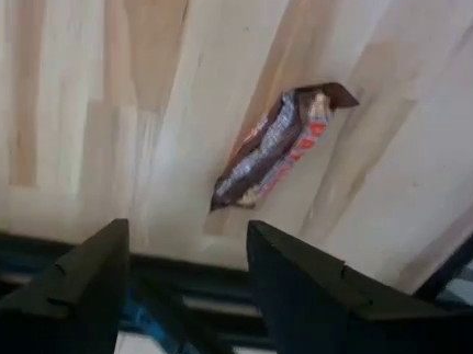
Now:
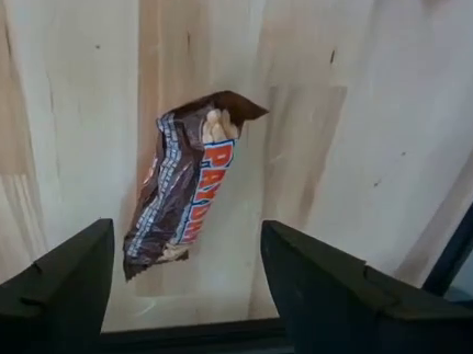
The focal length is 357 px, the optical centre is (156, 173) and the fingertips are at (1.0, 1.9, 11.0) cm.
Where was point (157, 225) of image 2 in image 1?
[251, 173]
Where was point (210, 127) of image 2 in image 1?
[316, 106]
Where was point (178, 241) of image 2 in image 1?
[259, 190]
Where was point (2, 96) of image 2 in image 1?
[164, 53]
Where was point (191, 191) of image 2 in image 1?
[286, 151]
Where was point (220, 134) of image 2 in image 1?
[322, 113]
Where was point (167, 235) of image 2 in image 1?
[253, 182]
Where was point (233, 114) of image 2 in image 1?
[332, 101]
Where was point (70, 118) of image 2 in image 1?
[207, 78]
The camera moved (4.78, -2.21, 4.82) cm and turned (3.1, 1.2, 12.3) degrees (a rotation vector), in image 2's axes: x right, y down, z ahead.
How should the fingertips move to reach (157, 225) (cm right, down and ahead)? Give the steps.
Match in image 1: (251, 173)
Lens distortion: small
Corrected for the turn = (251, 173) rotated by (-3.1, -1.2, -12.3) degrees = (243, 173)
Disparity in x = 243 - 157 = 86 px
Pixels from centre = 243 - 156 = 87 px
Depth = (focal length * move right - pixels from centre * move ahead) / disparity = (357 * 4.78 - 87 * 4.82) / 86 = (1706.46 - 419.34) / 86 = 1287.12 / 86 = 15.0 cm
Right of the camera = (x - centre x) * depth / focal length = (157 - 156) * 15.0 / 357 = 0.0 cm
Down from the camera = (y - centre y) * depth / focal length = (225 - 173) * 15.0 / 357 = 2.2 cm
From the fingertips = (right, down, depth) - fingertips = (0.0, 2.2, 15.0) - (1.0, 1.9, 11.0) = (-1.0, 0.3, 4.0) cm
Between the fingers? no
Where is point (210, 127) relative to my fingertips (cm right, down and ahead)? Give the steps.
Match in image 1: (316, 106)
Lens distortion: small
Corrected for the turn = (316, 106) rotated by (-3.1, -1.2, -12.3) degrees = (290, 95)
Disparity in x = 290 - 210 = 80 px
Pixels from centre = 290 - 156 = 134 px
Depth = (focal length * move right - pixels from centre * move ahead) / disparity = (357 * 4.78 - 134 * 4.82) / 80 = (1706.46 - 645.88) / 80 = 1060.58 / 80 = 13.3 cm
Right of the camera = (x - centre x) * depth / focal length = (210 - 156) * 13.3 / 357 = 2.0 cm
Down from the camera = (y - centre y) * depth / focal length = (127 - 173) * 13.3 / 357 = -1.7 cm
From the fingertips = (right, down, depth) - fingertips = (2.0, -1.7, 13.3) - (1.0, 1.9, 11.0) = (1.0, -3.6, 2.3) cm
Between the fingers? no
